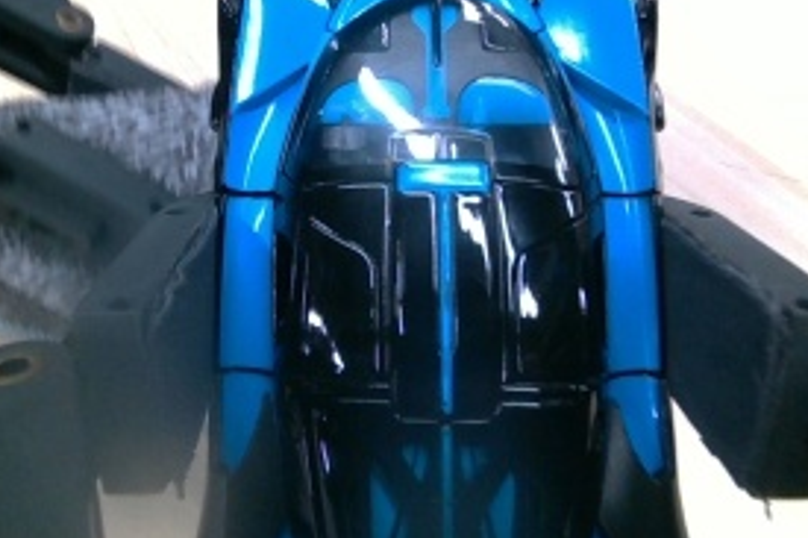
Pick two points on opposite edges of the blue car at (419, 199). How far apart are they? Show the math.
True span ~ 5.5 cm
Edge pixels: (224, 199), (656, 199)
Apparent span = 656 - 224 = 432 px
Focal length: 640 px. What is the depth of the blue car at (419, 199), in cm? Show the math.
Depth = focal length * true span / apparent span = 640 * 5.5 / 432 = 8.1 cm
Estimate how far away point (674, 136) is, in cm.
23.3
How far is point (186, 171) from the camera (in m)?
0.128
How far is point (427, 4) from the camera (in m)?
0.084
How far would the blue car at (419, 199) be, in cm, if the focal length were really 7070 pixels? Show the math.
Depth = focal length * true span / apparent span = 7070 * 5.5 / 432 = 90.0 cm
